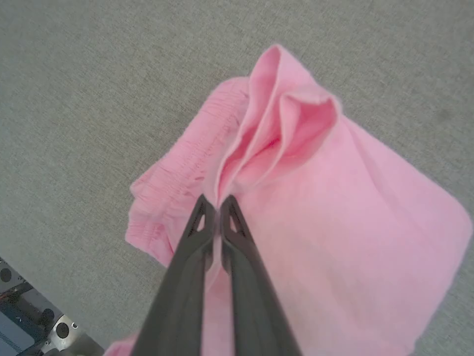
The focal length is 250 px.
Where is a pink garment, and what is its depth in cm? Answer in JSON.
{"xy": [362, 230], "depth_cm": 14.9}
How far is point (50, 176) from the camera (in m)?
0.193
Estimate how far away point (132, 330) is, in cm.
18.7
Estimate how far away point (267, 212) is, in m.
0.141
